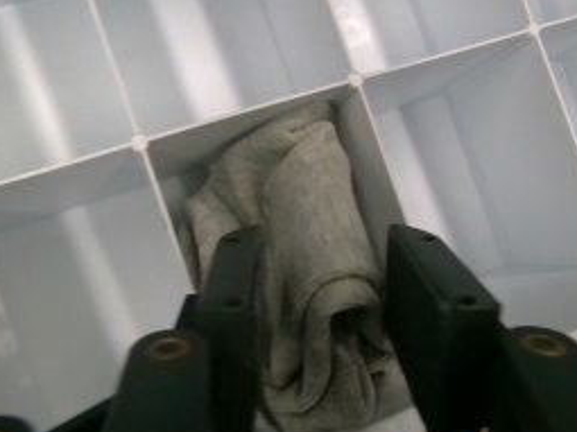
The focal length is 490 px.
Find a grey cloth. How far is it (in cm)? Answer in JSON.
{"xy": [277, 188], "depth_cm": 12.1}
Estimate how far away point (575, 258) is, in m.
0.157
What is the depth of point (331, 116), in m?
0.145
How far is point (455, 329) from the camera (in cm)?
6.9
